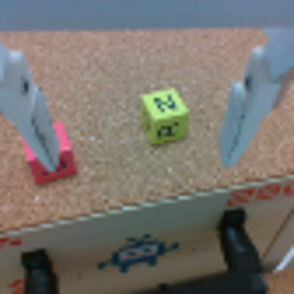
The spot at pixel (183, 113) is 3 centimetres above the tabletop.
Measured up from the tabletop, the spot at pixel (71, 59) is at 0 centimetres.
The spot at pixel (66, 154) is 3 centimetres above the tabletop.
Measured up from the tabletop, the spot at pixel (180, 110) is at 3 centimetres.
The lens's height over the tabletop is 27 centimetres.
